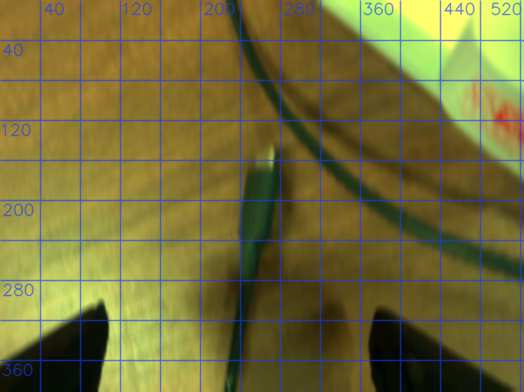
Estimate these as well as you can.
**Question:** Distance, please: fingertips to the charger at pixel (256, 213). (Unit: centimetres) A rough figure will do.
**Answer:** 4 cm

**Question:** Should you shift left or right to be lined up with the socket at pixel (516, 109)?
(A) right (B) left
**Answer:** (A) right

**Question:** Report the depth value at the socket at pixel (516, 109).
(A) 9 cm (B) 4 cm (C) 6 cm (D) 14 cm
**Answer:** (C) 6 cm

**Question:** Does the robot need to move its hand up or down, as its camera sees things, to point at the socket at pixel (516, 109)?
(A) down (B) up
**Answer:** (B) up

